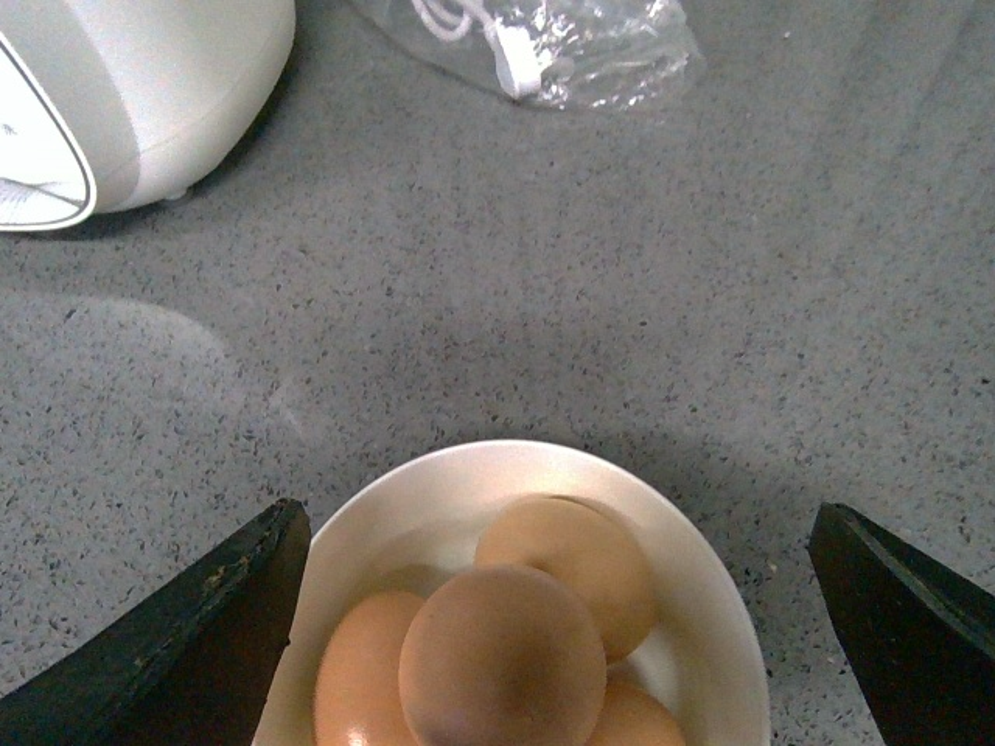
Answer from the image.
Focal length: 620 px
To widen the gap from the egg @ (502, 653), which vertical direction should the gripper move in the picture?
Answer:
Up.
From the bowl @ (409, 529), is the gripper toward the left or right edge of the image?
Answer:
Right.
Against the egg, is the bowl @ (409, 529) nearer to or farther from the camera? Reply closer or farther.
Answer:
Farther.
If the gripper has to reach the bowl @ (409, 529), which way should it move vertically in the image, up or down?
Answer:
Down.
